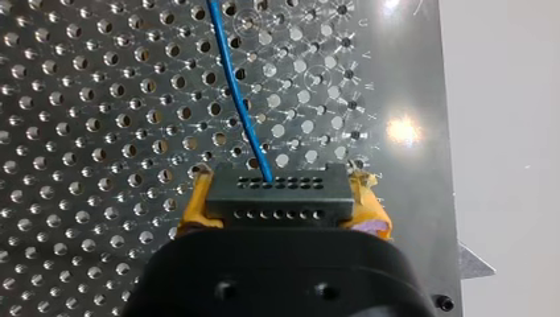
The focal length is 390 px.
> How far apart, point to point, are the spot at (548, 68) and the spot at (320, 145), in inches?
It's about 6.8 in.
> How far is the spot at (461, 148) from me, looking through this camera, in inches?
Roughly 11.2 in.
> How far into the scene is the spot at (548, 68), counting from the camera, in inches?
Close to 11.0 in.
> Depth reading at the spot at (185, 130), in inches?
Estimated at 10.4 in.
> Between the spot at (461, 148) and the spot at (185, 130), what's the distance, in inches?
I'd say 7.7 in.
> Range to the spot at (506, 275), in inches?
The spot at (506, 275) sits about 11.9 in away.
> what is distance between the spot at (78, 164) and the spot at (522, 181)
Use inches.
About 12.4 in apart.
> What's the distance from my viewpoint to the spot at (320, 145), in inches?
Its depth is about 10.5 in.
